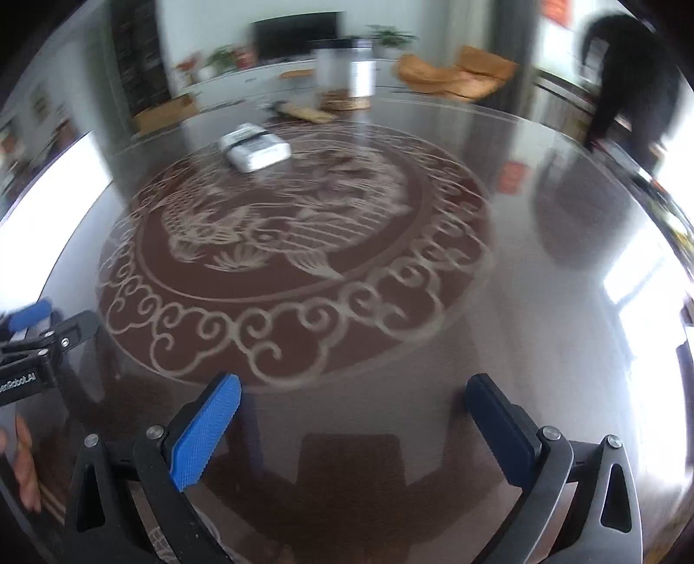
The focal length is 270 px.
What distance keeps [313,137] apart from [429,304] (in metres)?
0.263

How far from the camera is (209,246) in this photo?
0.183 metres

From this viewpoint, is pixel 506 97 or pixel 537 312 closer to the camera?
pixel 537 312

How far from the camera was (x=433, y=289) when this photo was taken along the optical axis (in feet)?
0.525

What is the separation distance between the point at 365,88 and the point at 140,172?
1.226ft

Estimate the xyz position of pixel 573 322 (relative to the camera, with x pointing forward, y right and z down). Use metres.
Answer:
(0.144, 0.161, 0.018)

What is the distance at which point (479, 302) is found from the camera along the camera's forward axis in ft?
0.507

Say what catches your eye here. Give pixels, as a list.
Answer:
- dark band [250, 138]
- dark lid [342, 43]

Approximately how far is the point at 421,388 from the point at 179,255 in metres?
0.195

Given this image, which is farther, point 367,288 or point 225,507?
point 367,288

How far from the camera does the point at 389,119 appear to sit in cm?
33.1

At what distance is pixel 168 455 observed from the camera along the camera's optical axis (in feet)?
0.179

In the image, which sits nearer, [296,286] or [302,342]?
[302,342]

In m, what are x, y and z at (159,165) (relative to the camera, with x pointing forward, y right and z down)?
(0.290, -0.290, -0.202)

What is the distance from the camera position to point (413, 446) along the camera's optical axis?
0.361ft

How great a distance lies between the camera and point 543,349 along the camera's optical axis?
0.443ft

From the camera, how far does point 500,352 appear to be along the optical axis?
0.444 feet

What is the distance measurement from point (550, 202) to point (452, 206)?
144 mm
